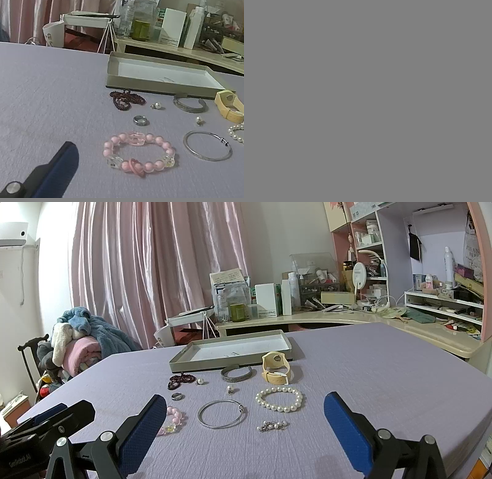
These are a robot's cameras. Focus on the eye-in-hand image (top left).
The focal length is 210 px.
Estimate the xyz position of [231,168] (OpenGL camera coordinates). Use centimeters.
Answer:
(14.1, -9.6, -23.8)

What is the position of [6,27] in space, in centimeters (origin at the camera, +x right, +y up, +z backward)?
(-78.5, 43.7, -115.4)

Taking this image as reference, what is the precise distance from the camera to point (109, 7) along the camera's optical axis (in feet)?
3.926

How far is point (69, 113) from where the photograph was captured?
1.038 feet

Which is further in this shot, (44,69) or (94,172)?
(44,69)

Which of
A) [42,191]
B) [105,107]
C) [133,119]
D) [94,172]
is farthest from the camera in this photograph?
[105,107]

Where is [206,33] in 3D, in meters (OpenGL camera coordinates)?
(0.517, 0.413, -1.171)

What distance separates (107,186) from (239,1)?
4.922ft

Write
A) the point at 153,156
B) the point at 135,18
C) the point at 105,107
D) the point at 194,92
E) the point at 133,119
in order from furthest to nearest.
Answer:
the point at 135,18 > the point at 194,92 > the point at 105,107 > the point at 133,119 > the point at 153,156

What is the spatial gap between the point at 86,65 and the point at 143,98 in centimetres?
20.6

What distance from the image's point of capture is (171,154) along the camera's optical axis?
0.250 meters

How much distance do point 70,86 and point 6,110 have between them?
5.70 inches

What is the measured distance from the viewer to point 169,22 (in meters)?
0.982

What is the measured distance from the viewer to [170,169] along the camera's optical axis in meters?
0.235

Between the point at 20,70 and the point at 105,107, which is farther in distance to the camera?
the point at 20,70

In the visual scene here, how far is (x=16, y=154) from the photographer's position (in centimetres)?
21.8

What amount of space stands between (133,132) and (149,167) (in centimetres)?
7.1

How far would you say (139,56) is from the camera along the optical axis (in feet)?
1.906

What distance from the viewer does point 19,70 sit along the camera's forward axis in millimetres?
434

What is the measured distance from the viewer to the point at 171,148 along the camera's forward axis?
26.3 cm

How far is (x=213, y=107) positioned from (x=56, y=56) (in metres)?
0.426

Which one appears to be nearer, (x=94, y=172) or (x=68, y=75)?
(x=94, y=172)

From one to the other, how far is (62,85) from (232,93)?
0.348 m
